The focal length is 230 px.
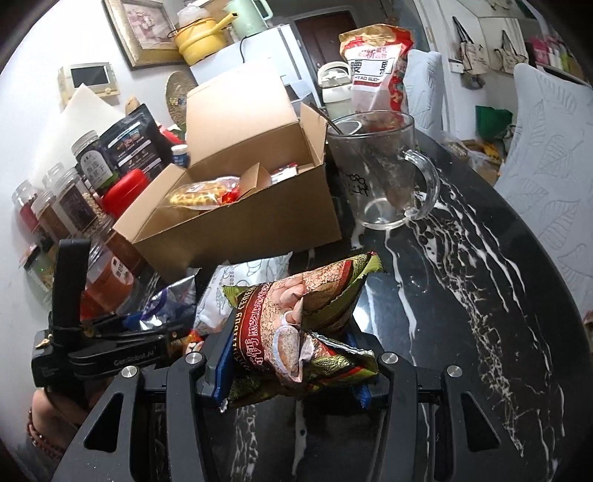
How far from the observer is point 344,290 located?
0.290ft

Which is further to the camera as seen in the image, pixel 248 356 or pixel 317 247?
pixel 317 247

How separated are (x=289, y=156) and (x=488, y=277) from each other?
0.371 metres

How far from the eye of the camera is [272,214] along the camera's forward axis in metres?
0.209

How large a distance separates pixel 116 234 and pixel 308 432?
0.402m

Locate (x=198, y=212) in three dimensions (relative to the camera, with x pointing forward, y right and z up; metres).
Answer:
(0.322, -0.142, 0.061)

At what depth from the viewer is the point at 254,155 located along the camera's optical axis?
1.298 ft

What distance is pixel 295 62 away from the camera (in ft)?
2.504

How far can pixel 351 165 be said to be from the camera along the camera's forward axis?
0.185 m

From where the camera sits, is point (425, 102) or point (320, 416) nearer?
point (320, 416)

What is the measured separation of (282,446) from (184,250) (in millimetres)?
212

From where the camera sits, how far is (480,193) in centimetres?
21.2

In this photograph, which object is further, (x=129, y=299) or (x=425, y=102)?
(x=425, y=102)

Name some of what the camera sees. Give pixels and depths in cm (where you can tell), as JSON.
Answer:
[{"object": "glass mug", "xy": [386, 174]}, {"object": "tall cashew bag", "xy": [374, 71], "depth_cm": 25.4}]

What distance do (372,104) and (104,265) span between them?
0.473m

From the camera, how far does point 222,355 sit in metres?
0.079

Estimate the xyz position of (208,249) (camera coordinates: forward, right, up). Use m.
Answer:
(0.233, -0.090, 0.003)

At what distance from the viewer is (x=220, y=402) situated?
63mm
